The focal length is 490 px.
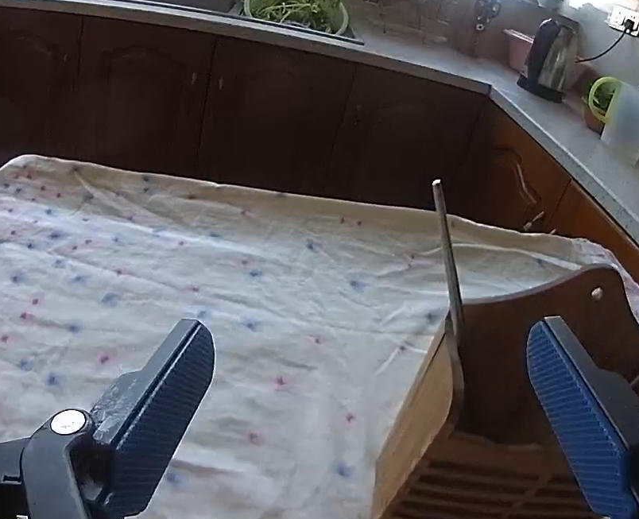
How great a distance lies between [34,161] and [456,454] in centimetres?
49.6

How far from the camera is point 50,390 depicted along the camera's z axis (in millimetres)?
294

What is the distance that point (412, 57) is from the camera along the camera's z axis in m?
1.178

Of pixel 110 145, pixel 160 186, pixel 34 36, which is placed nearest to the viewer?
pixel 160 186

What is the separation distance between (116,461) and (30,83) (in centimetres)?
133.4

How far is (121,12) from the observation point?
99.7 cm

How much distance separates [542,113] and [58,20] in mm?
1226

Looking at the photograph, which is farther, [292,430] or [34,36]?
[34,36]

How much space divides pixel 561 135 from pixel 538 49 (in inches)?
16.03

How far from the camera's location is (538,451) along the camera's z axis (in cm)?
20.6

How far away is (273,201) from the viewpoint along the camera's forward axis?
0.518 m

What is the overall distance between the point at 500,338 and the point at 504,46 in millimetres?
1599

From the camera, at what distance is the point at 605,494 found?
6.9 centimetres

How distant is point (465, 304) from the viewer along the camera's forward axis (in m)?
0.244

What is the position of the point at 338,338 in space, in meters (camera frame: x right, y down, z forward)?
(0.015, 0.066, 0.407)

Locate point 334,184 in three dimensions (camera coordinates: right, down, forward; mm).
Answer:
(39, -203, 1330)

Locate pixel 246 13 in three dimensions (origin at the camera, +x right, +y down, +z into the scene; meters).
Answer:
(-0.213, -0.665, 1.220)

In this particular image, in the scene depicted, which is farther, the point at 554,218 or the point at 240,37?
the point at 240,37

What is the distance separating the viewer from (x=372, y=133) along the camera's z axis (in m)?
1.243

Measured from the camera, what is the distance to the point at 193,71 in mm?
1111

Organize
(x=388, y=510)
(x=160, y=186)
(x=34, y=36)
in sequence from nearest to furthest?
1. (x=388, y=510)
2. (x=160, y=186)
3. (x=34, y=36)

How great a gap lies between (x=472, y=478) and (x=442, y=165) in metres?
1.181

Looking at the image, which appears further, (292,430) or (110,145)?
(110,145)
